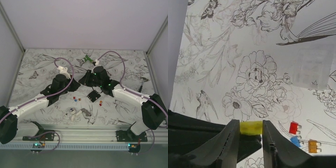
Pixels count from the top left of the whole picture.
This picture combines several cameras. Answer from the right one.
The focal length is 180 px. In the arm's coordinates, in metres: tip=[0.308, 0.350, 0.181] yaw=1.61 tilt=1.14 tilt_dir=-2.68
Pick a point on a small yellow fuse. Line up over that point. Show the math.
Small yellow fuse: at (250, 127)
Going straight down, the gripper lands at: (327, 121)
Error right in the image: about 0.001 m
Error up in the image: about -0.003 m
Image right, in the arm's axes = (cos(yaw), sin(yaw)) = (cos(1.61), sin(1.61)) = (-0.039, 0.999)
Image up, in the arm's axes = (-sin(yaw), cos(yaw)) = (-0.999, -0.039)
Move = error right * image right + error up * image up = 0.001 * (-0.039, 0.999) + (-0.003) * (-0.999, -0.039) = (0.003, 0.001) m
Target = tip + move = (0.308, 0.350) + (0.003, 0.001) = (0.311, 0.351) m
Distance to move = sqrt(0.003^2 + 0.001^2) = 0.003 m
Lined up before the move (within 0.02 m)? 0.003 < 0.02, so yes
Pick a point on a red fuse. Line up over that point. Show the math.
Red fuse: at (293, 126)
Going straight down, the gripper lands at: (327, 121)
Error right in the image: about -0.056 m
Error up in the image: about -0.008 m
Image right, in the arm's axes = (cos(yaw), sin(yaw)) = (cos(1.61), sin(1.61)) = (-0.039, 0.999)
Image up, in the arm's axes = (-sin(yaw), cos(yaw)) = (-0.999, -0.039)
Move = error right * image right + error up * image up = -0.056 * (-0.039, 0.999) + (-0.008) * (-0.999, -0.039) = (0.010, -0.056) m
Target = tip + move = (0.308, 0.350) + (0.010, -0.056) = (0.318, 0.294) m
Distance to move = sqrt(0.010^2 + (-0.056)^2) = 0.057 m
Lined up before the move (within 0.02 m)? 0.057 >= 0.02, so no
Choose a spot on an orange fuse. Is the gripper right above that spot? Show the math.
Orange fuse: at (313, 146)
Going straight down, the gripper lands at: (327, 121)
Error right in the image: about -0.023 m
Error up in the image: about -0.039 m
Image right, in the arm's axes = (cos(yaw), sin(yaw)) = (cos(1.61), sin(1.61)) = (-0.039, 0.999)
Image up, in the arm's axes = (-sin(yaw), cos(yaw)) = (-0.999, -0.039)
Move = error right * image right + error up * image up = -0.023 * (-0.039, 0.999) + (-0.039) * (-0.999, -0.039) = (0.040, -0.021) m
Target = tip + move = (0.308, 0.350) + (0.040, -0.021) = (0.348, 0.329) m
Distance to move = sqrt(0.040^2 + (-0.021)^2) = 0.045 m
Lined up (within 0.02 m)? 0.045 >= 0.02, so no
